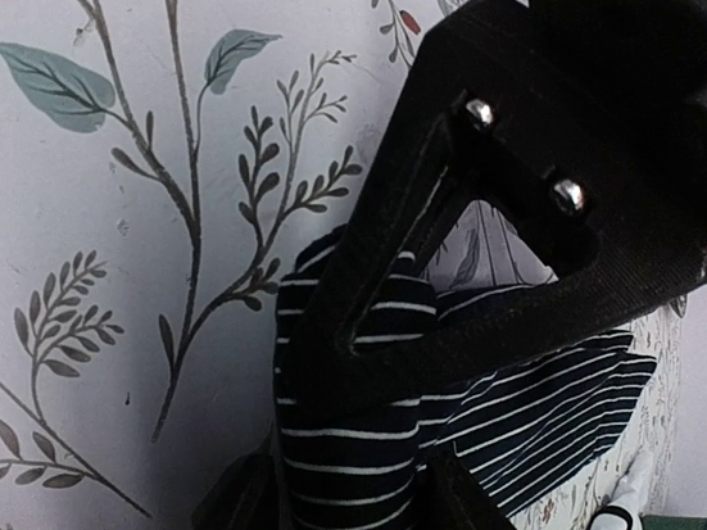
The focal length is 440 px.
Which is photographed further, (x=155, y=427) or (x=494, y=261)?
(x=494, y=261)

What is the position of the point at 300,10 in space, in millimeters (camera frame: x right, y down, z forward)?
(-15, -75, 113)

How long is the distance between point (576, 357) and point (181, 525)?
161mm

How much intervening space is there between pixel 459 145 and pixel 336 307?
4.1cm

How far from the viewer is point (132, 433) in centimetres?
7.9

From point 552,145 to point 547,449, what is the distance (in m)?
0.142

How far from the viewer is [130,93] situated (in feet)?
0.270

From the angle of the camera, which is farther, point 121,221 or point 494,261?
point 494,261

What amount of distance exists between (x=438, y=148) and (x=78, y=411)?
0.088 meters

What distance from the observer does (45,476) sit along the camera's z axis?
6.5 centimetres

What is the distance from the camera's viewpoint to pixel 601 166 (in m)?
0.061

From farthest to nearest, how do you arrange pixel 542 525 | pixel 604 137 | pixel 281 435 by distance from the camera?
pixel 542 525, pixel 281 435, pixel 604 137

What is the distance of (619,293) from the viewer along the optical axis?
55 mm

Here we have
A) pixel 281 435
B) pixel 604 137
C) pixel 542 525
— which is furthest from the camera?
pixel 542 525

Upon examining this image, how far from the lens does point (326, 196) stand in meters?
0.115

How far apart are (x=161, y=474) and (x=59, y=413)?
26mm

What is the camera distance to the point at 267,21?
10.6cm

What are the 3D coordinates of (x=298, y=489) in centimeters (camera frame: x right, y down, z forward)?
(-1.2, 4.8, 8.5)

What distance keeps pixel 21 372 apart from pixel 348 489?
0.068 metres

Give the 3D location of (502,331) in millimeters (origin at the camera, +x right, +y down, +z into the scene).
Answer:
(24, 11, 68)

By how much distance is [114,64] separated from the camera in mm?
80

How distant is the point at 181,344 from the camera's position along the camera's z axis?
3.46 inches

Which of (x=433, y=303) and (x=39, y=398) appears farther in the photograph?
(x=433, y=303)
